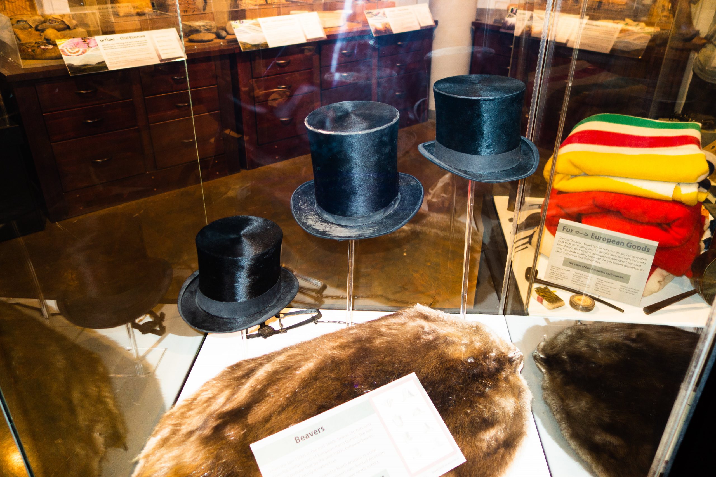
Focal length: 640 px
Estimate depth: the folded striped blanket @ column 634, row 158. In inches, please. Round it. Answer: Depth: 54 in.
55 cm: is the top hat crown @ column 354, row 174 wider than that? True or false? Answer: false
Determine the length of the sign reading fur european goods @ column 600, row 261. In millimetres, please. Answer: About 220 mm.
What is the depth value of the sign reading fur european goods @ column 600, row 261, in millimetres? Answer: About 1441 mm from the camera.
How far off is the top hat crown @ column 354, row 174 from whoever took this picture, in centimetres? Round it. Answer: About 128 cm from the camera.
